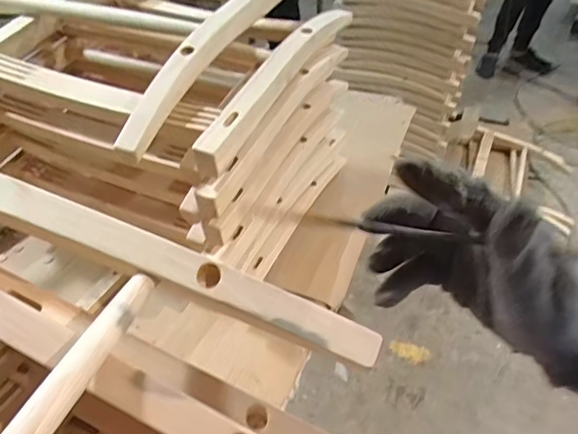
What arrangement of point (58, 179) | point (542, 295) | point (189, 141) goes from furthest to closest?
point (58, 179), point (189, 141), point (542, 295)

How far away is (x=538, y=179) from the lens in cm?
243.8

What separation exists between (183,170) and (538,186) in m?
2.27

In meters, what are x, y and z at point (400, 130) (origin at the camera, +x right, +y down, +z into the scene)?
(0.291, -0.220, 1.261)

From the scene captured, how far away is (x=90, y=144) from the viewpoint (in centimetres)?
72.3

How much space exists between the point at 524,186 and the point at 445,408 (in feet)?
4.78

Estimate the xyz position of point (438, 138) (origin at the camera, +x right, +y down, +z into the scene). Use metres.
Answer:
(0.664, -0.339, 2.139)

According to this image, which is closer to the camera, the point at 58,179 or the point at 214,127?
the point at 214,127

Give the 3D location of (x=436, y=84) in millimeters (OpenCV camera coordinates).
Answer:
(612, -538, 2018)

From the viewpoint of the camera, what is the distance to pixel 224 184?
0.64m

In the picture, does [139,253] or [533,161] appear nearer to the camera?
[139,253]

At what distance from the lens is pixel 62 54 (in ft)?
2.96

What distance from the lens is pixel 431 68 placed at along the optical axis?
6.535 feet

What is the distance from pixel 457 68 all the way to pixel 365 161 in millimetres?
1078

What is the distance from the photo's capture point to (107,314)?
35.2 cm

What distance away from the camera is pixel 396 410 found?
1412mm

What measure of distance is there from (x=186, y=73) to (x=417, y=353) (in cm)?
118.7

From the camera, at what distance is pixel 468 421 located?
1.40 metres

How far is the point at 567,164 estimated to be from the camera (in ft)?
8.37

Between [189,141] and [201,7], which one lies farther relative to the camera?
[201,7]

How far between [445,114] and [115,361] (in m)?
1.97

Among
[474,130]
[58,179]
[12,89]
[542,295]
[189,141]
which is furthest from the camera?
[474,130]

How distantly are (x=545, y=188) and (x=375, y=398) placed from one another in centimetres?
160.6
